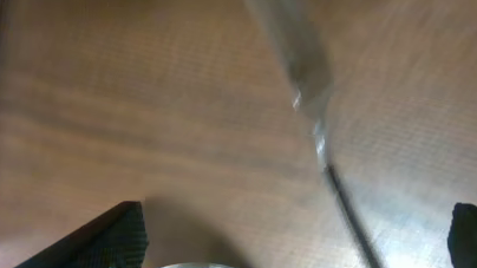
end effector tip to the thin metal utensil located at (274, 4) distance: 4 inches
